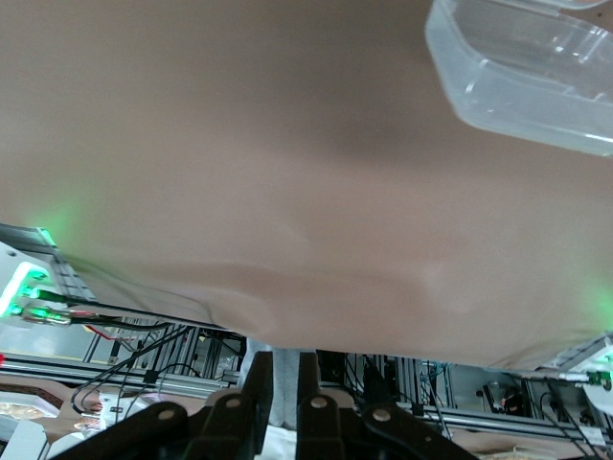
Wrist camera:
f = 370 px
<question>Is pixel (x=86, y=392) further back in the scene than pixel (x=168, y=58)?</question>
<answer>Yes</answer>
<question>Is pixel (x=301, y=132) further back in the scene than pixel (x=480, y=77)?</question>
<answer>Yes</answer>
<question>Is pixel (x=580, y=226) further back in the scene than pixel (x=533, y=59)?</question>
<answer>Yes</answer>
<question>i need the depth for pixel (x=337, y=109)
(in centimeters) Digits only.</question>
<answer>30.0</answer>
<question>distance pixel (x=337, y=109) and pixel (x=533, y=59)
(in centimeters) Digits only.</question>
<answer>14.1</answer>
<question>Can you measure pixel (x=580, y=226) to pixel (x=86, y=392), in centimeters? Digits only.</question>
<answer>128.1</answer>
